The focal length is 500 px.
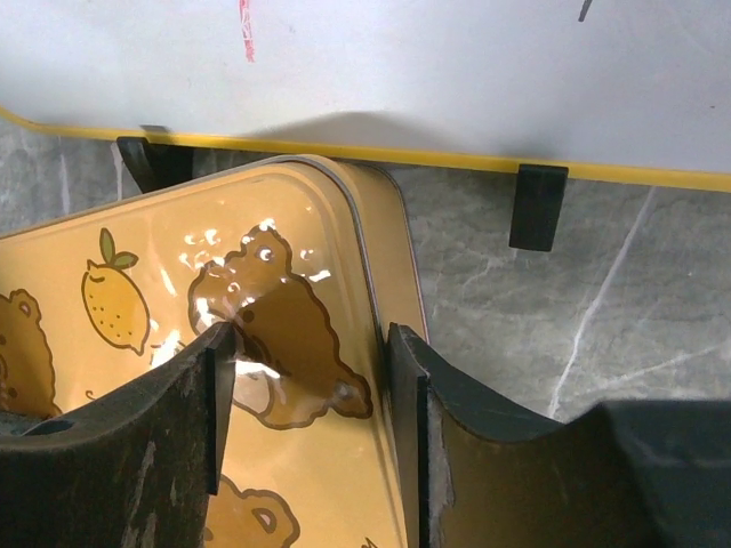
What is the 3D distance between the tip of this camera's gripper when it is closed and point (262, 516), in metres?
0.066

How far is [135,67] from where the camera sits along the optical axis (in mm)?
164

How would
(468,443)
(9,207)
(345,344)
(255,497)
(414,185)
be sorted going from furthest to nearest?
(9,207), (414,185), (255,497), (345,344), (468,443)

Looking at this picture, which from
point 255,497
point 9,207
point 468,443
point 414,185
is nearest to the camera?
point 468,443

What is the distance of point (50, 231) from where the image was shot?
16.6 centimetres

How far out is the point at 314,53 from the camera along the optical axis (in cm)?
13.7

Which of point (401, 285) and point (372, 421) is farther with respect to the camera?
point (401, 285)

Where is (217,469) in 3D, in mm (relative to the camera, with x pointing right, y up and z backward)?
(-37, -48, -120)

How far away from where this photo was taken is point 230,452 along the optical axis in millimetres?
159

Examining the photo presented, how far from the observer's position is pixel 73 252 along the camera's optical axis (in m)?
0.163

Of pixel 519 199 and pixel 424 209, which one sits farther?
pixel 424 209

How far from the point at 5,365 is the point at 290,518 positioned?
132 mm

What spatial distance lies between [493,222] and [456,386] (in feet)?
0.325

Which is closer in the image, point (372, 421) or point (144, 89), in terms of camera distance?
point (372, 421)

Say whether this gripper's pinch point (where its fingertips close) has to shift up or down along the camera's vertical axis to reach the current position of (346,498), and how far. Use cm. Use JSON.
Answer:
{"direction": "down", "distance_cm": 4.9}

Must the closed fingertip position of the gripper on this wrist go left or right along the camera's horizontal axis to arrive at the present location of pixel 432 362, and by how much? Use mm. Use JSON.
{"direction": "right", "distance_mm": 30}

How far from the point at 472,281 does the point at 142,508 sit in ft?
0.462

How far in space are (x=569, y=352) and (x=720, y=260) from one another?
0.054m

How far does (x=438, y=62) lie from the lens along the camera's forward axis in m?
0.128

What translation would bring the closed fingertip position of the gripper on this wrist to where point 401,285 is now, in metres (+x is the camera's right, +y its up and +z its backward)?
(0.027, 0.014, -0.019)

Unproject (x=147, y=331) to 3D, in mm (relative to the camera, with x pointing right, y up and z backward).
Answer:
(-72, -19, -160)

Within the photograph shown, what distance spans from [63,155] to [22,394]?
12.9 centimetres

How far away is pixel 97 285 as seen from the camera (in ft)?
0.534

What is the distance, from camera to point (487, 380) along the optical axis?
0.192 meters

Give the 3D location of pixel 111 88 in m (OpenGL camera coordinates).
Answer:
(-0.095, 0.070, -0.179)

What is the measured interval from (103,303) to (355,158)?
10.0 cm

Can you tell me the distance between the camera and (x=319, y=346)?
13.9 cm
